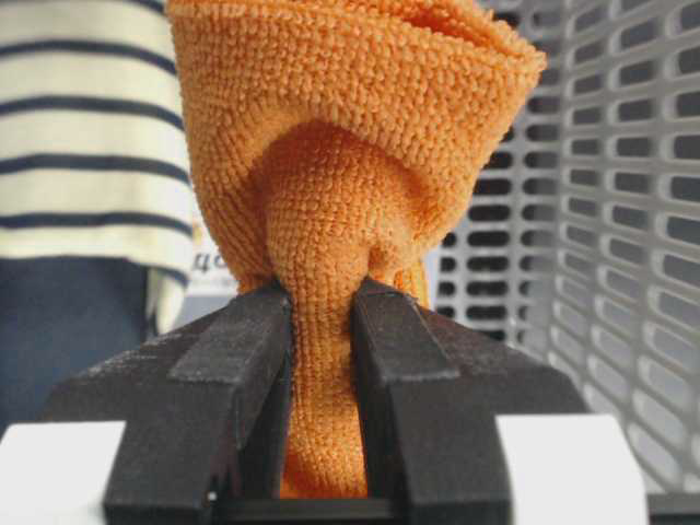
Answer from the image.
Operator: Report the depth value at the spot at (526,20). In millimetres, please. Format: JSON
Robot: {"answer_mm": 363}
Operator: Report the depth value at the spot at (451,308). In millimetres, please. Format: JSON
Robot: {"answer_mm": 408}
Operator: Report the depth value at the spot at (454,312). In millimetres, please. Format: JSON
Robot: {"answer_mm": 409}
